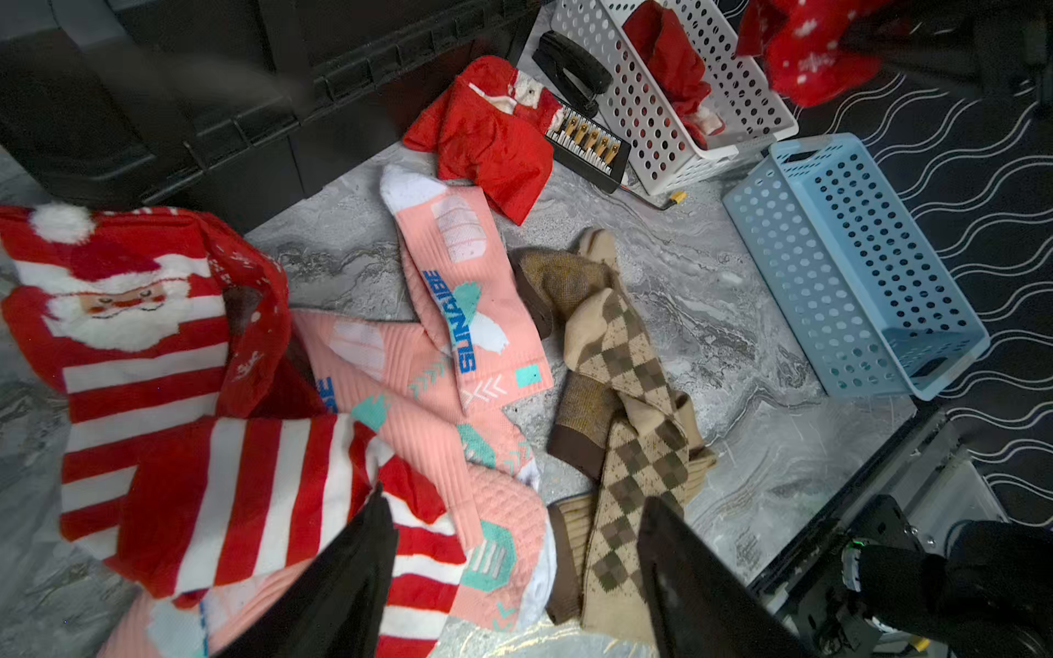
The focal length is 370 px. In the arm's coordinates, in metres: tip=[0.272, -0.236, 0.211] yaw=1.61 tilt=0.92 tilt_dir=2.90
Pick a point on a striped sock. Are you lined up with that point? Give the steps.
Striped sock: pixel (239, 484)
Going straight down, the gripper lands at: (437, 498)
Error right in the image ≈ -0.099 m
Error up in the image ≈ 0.008 m
Image right, in the arm's axes = (cos(yaw), sin(yaw)) = (cos(1.61), sin(1.61)) = (-0.039, 0.999)
Image up, in the arm's axes = (-sin(yaw), cos(yaw)) = (-0.999, -0.039)
Move = error right × image right + error up × image up = -0.099 × (-0.039, 0.999) + 0.008 × (-0.999, -0.039) = (-0.004, -0.099) m
Goal = tip + move = (0.272, -0.236) + (-0.004, -0.099) = (0.268, -0.335) m
Distance to move = √((-0.004)² + (-0.099)²) = 0.099 m
Lined up (within 0.02 m)? 0.099 ≥ 0.02, so no
